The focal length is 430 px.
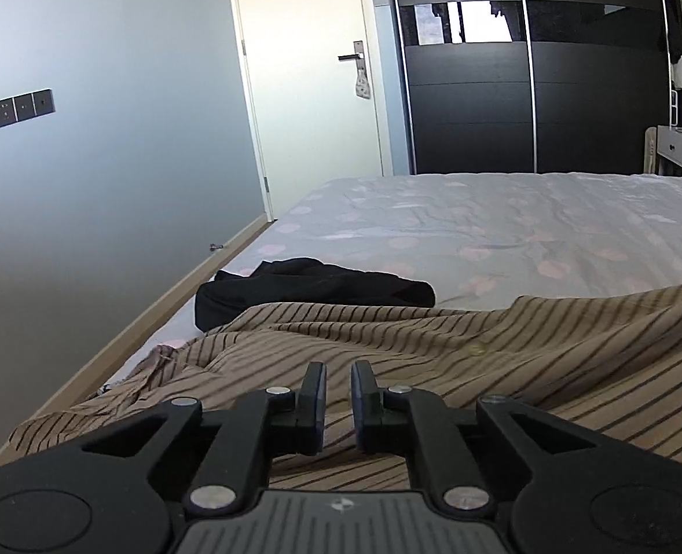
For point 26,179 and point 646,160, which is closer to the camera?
point 26,179

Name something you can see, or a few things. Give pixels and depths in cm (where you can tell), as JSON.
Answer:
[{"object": "crumpled black garment", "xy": [304, 287], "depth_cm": 67.0}, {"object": "tan striped cotton shirt", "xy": [454, 345]}, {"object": "grey pink-dotted bedsheet", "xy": [542, 211], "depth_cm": 109.6}]

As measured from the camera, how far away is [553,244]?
89.7 cm

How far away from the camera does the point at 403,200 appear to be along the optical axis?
1313mm

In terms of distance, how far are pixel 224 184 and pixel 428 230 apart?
1464 millimetres

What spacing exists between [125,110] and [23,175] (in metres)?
0.548

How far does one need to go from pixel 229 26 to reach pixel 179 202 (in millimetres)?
1114

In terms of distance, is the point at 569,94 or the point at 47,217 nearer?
the point at 47,217

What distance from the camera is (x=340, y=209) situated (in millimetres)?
1298

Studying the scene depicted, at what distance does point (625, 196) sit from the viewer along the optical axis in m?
1.141

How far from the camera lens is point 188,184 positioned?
1.901m

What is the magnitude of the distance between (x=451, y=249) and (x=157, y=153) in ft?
4.468

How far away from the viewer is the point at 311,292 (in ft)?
2.166

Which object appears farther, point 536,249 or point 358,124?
point 358,124

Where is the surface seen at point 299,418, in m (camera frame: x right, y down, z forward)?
(-0.010, 0.034, 0.100)

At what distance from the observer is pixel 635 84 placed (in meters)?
1.797

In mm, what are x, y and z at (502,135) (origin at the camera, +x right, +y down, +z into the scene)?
(893, -776, 2167)

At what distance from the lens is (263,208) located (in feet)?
8.612
